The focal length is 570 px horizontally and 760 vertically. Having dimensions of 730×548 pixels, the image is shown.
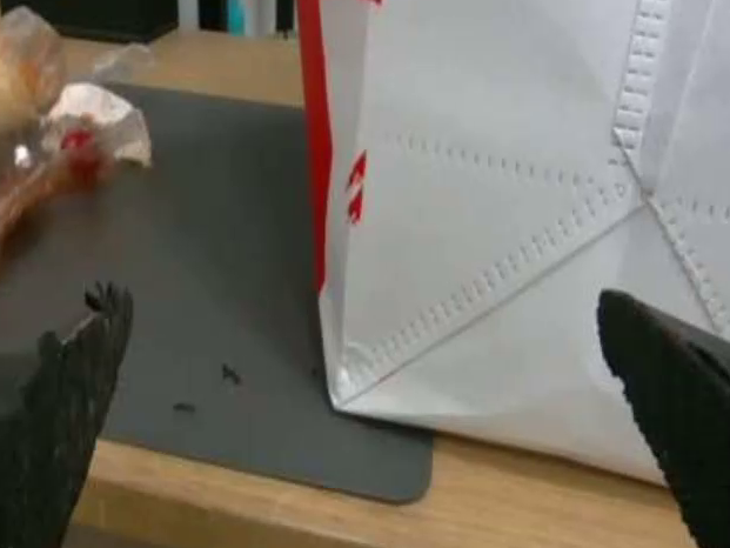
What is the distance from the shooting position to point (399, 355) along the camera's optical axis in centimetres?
25.2

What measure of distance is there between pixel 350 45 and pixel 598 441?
157mm

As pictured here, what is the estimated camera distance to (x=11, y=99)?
448 millimetres

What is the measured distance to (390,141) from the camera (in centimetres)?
22.7

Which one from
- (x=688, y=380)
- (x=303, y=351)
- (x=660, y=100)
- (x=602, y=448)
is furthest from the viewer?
(x=303, y=351)

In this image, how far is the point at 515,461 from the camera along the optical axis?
0.864 feet

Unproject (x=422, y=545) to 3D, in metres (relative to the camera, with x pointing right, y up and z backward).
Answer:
(0.023, -0.082, -0.229)

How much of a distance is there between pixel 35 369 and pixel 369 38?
161mm

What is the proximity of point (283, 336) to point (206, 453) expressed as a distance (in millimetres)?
76

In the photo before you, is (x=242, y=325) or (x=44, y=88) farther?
(x=44, y=88)

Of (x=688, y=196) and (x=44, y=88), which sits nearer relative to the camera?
(x=688, y=196)

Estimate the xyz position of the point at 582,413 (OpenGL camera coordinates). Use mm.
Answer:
(88, -43, -239)

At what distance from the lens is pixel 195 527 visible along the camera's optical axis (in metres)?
0.237

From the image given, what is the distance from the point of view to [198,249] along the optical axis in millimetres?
365

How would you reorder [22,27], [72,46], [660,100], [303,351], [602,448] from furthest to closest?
[72,46]
[22,27]
[303,351]
[602,448]
[660,100]

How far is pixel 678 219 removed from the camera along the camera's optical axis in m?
0.204

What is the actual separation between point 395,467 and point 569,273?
0.096 metres

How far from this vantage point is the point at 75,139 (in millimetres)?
389

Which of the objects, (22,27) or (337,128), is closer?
(337,128)

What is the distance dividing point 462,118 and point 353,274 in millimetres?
67

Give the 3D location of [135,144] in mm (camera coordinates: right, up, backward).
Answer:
(-179, 76, -438)

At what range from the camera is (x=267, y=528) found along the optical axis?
235 mm

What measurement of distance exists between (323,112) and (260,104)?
0.349 meters
